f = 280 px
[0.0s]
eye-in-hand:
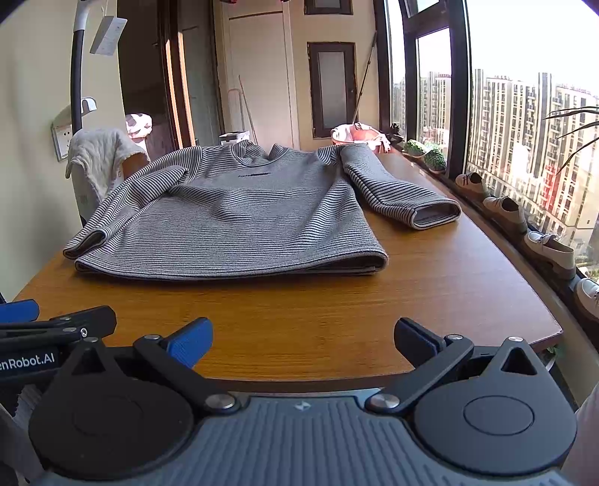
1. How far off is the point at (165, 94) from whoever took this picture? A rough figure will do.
about 1.4 meters
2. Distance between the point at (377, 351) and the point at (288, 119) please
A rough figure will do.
about 2.6 meters
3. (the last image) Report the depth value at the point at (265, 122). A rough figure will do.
about 2.4 meters
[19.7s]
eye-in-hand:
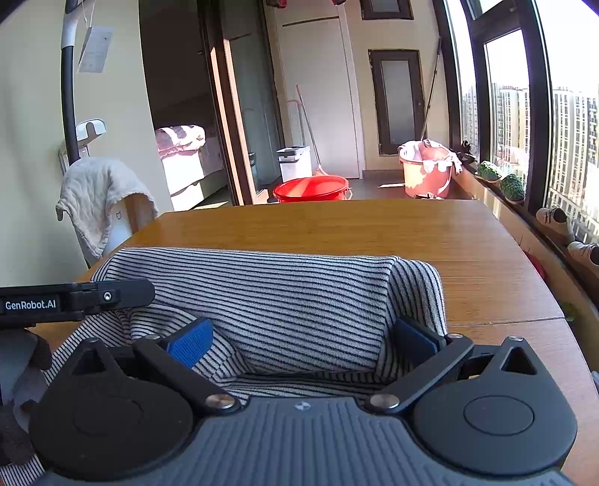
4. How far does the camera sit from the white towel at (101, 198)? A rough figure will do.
about 0.4 meters
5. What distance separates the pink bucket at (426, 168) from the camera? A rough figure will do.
about 1.6 meters
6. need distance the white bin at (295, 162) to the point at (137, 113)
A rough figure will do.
about 1.3 meters
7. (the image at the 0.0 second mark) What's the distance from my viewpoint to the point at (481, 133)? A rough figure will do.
about 1.1 meters
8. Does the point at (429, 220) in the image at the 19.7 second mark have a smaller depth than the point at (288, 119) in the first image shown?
yes
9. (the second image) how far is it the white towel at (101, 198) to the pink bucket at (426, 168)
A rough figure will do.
about 1.8 meters
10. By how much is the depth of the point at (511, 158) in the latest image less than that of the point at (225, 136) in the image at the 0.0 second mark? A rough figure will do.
0.8 meters
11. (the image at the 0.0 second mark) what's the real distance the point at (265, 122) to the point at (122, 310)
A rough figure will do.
about 2.5 meters
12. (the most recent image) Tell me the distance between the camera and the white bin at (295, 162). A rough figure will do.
about 1.9 meters
